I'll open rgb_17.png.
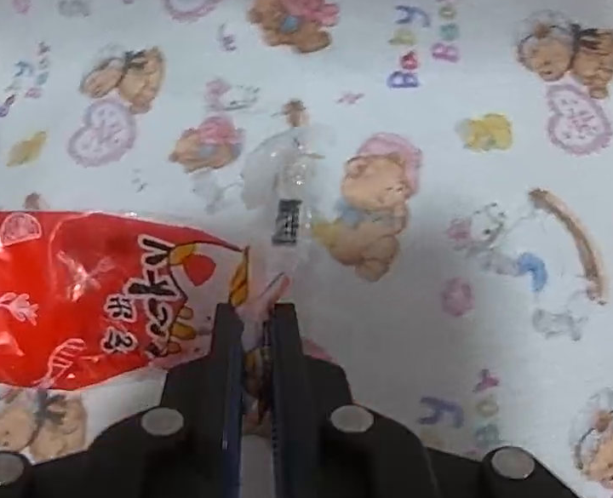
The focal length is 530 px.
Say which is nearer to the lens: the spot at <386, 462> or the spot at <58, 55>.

the spot at <386, 462>

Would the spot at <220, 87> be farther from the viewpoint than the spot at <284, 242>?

yes

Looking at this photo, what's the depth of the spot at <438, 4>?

15.3cm

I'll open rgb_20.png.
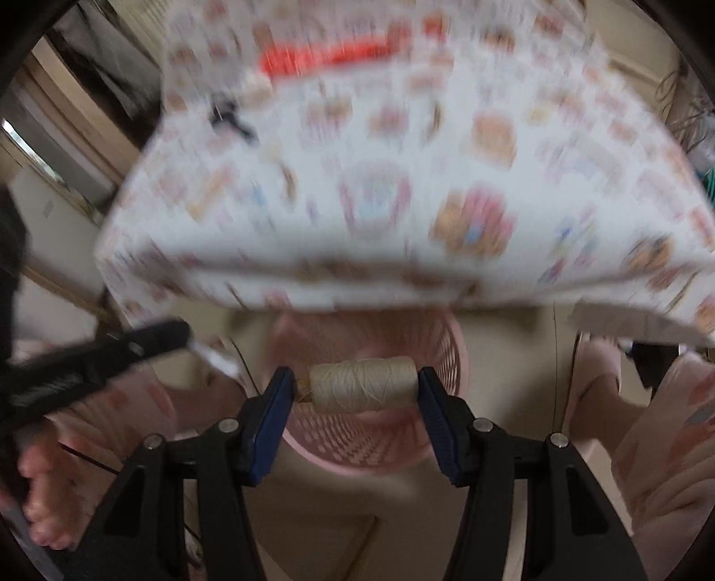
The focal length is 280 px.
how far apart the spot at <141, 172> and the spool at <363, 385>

37.0cm

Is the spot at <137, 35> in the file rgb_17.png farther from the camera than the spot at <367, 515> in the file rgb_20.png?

no

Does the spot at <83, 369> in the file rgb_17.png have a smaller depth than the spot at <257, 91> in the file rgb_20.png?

yes

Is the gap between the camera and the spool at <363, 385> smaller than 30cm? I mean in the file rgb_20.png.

yes

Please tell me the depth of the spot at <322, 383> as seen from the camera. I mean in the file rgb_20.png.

11.5cm

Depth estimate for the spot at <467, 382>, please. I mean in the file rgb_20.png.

25.8cm

